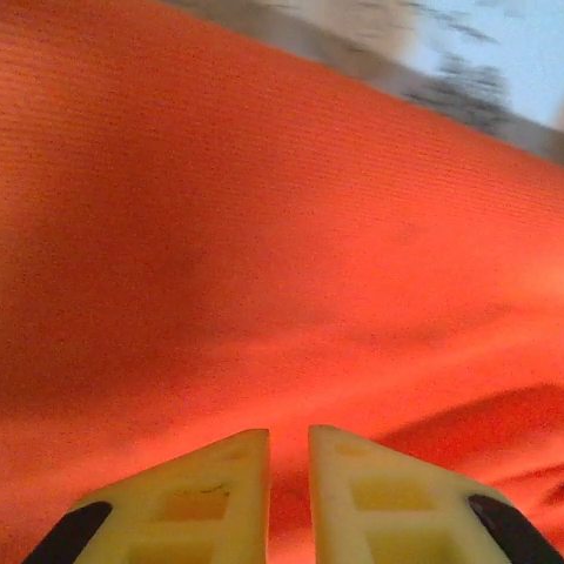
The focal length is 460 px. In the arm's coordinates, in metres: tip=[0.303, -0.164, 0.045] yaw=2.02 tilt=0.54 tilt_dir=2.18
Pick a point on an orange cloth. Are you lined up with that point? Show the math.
Orange cloth: at (179, 237)
Where the gripper would land: (239, 391)
Gap right in the picture ≈ -0.012 m
Gap up in the picture ≈ 0.042 m
Picture right, in the arm's axes = (cos(yaw), sin(yaw)) = (cos(2.02), sin(2.02)) = (-0.434, 0.901)
Picture up, in the arm's axes = (-sin(yaw), cos(yaw)) = (-0.901, -0.434)
Move = gap right · picture right + gap up · picture up = -0.012 · (-0.434, 0.901) + 0.042 · (-0.901, -0.434) = (-0.033, -0.029) m
New position = tip + move = (0.303, -0.164) + (-0.033, -0.029) = (0.270, -0.193) m
Length of the move = √((-0.033)² + (-0.029)²) = 0.044 m
Lined up (within 0.02 m)? 0.044 ≥ 0.02, so no
